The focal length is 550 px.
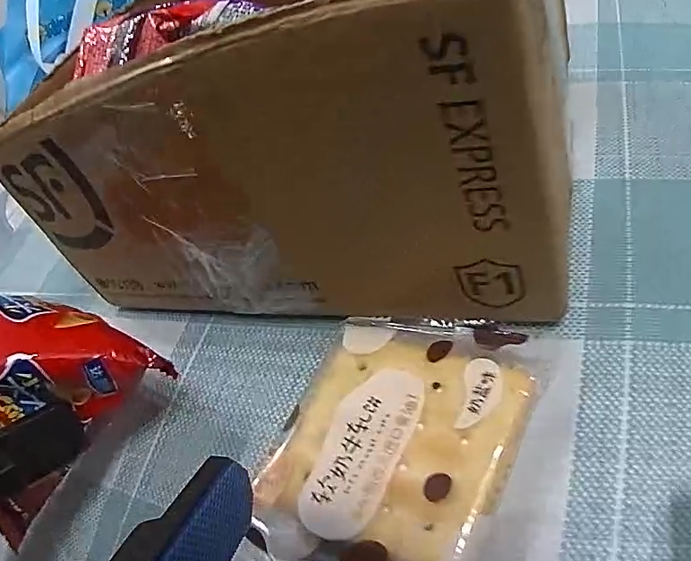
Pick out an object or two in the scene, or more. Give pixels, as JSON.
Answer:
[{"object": "clear-wrapped yellow cake", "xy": [403, 454]}]

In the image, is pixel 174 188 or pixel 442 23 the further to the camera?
pixel 174 188

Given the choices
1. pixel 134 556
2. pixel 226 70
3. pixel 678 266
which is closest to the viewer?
pixel 134 556

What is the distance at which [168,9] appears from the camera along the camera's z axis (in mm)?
185

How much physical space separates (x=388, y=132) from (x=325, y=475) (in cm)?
8.5

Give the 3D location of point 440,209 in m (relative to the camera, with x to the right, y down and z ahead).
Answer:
(0.023, -0.017, 0.133)

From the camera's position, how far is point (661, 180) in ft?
0.599

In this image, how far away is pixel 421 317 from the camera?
173mm

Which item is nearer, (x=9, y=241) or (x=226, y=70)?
(x=226, y=70)

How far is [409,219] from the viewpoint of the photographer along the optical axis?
140 mm

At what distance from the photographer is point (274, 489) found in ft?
0.459

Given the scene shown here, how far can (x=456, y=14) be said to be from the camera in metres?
0.092

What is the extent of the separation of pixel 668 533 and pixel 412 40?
0.126 m

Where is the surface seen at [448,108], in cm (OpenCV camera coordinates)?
(2.0, -3.6, 10.9)

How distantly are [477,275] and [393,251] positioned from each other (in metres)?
0.024

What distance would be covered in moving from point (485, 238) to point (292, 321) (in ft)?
0.298

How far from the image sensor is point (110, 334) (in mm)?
185

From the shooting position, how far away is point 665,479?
0.115 m
